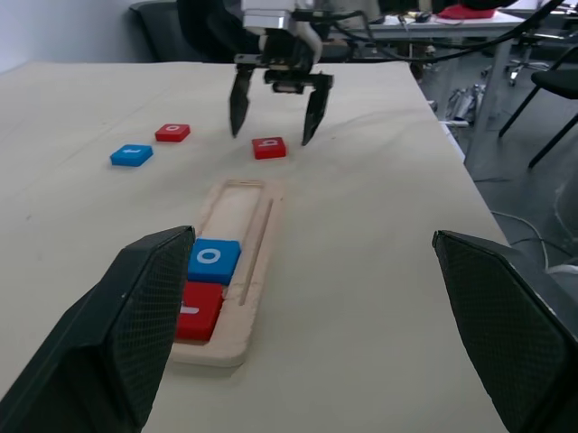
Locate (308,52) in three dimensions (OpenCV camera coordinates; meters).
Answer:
(0.018, -0.151, 0.324)

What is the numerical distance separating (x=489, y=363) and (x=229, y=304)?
0.477ft

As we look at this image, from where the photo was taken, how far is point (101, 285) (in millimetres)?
65

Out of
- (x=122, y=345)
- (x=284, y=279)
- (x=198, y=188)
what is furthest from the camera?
(x=198, y=188)

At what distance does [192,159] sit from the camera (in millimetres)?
365

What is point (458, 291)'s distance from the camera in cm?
9.0

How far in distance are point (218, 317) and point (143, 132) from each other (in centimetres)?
31.6

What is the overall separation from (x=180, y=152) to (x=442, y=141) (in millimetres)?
286

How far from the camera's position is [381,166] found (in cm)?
34.6

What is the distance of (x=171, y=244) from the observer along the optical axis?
84 millimetres

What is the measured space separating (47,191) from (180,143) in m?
0.14

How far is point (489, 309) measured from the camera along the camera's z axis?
0.248ft

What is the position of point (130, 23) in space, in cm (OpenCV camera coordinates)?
(-41.2, -51.2, 92.5)

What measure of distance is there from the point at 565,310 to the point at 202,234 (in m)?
0.22

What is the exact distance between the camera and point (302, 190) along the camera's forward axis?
30.9cm

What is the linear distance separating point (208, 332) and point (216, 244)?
66mm

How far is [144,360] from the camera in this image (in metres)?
0.07

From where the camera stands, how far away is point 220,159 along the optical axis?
36.3 centimetres

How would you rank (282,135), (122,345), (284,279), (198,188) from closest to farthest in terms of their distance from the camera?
(122,345), (284,279), (198,188), (282,135)

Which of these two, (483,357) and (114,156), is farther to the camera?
(114,156)

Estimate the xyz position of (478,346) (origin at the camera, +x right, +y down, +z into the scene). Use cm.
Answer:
(4.3, 2.9, 8.0)

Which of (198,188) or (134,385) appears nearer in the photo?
(134,385)

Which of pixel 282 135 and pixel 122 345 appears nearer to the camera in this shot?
pixel 122 345
